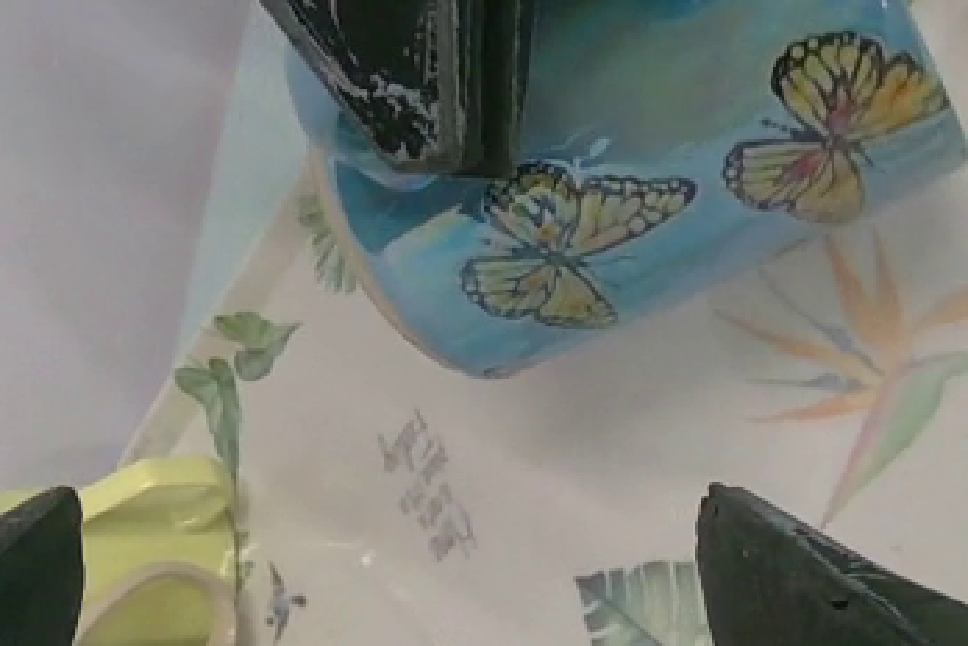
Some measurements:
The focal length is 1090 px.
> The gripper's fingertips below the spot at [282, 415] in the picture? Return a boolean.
True.
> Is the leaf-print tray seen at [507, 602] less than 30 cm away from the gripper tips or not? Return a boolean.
true
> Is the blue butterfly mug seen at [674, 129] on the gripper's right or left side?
I'm going with right.
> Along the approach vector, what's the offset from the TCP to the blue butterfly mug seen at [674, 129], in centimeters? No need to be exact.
Approx. 8 cm.
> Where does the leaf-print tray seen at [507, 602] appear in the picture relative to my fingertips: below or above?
The leaf-print tray seen at [507, 602] appears below the fingertips in the picture.
